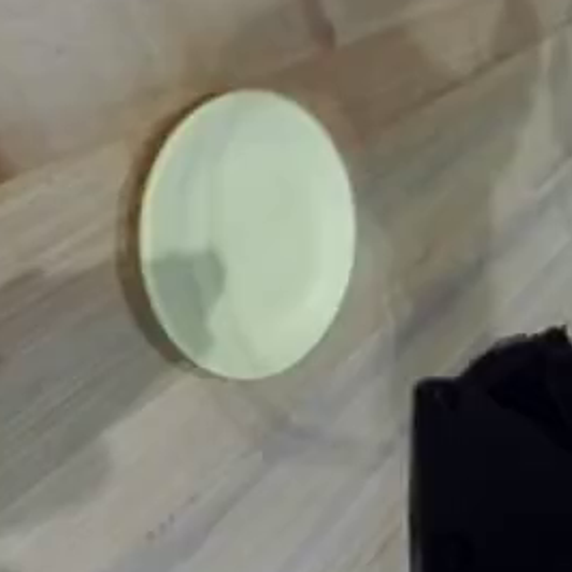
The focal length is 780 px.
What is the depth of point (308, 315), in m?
0.35
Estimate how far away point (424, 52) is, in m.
0.41
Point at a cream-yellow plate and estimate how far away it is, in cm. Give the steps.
Location: (250, 213)
Edges: (248, 91), (248, 377)
Apparent size = 377 - 91 = 286 px
True size ~ 11.5 cm
Depth = focal length * true size / apparent size = 780 * 11.5 / 286 = 31.4 cm
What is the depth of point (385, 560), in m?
0.42
